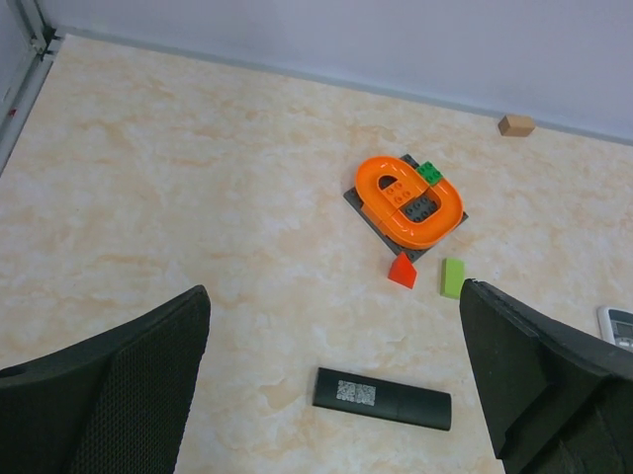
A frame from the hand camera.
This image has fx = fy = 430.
### Check whether the point at (268, 38) lies at a greater depth than the point at (54, 142).
yes

### Check whether the point at (231, 282) lies at a greater depth than the point at (515, 188).
no

### Check whether the point at (237, 44) lies at a greater depth than the point at (419, 343).
yes

